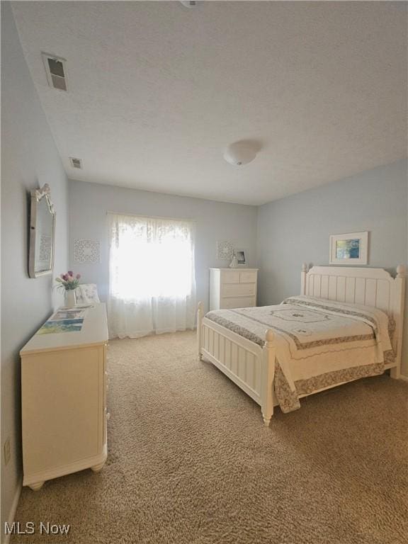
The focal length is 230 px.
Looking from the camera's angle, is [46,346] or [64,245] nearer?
[46,346]

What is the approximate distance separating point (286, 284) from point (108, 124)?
367 cm

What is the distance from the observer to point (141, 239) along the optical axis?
3.95 metres

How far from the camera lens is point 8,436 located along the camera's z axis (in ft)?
3.81

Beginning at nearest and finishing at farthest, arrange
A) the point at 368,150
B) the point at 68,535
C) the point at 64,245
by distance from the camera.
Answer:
the point at 68,535
the point at 368,150
the point at 64,245

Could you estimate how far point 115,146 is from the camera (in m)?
2.46

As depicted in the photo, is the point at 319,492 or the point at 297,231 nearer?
the point at 319,492

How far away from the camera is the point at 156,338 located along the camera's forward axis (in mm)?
3891

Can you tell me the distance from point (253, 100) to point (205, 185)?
195 cm

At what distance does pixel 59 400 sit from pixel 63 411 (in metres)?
0.08

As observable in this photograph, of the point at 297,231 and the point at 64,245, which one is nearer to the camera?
the point at 64,245

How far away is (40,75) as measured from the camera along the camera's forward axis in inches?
60.0

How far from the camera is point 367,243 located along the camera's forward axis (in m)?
2.98

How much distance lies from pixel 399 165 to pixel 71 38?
3.36m

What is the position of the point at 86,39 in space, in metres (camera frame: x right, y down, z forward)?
(-0.65, -1.29, 1.26)

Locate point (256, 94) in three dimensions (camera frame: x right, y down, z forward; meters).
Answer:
(0.38, -1.30, 1.67)

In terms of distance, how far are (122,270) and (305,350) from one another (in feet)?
9.87

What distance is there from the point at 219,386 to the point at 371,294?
2216mm

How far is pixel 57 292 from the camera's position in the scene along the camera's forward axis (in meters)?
2.56

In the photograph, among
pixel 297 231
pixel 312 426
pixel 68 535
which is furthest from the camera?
pixel 297 231

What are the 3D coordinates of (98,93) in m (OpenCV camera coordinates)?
(-0.77, -1.32, 1.67)

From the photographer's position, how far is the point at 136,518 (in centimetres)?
119

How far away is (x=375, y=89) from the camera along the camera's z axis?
160 centimetres
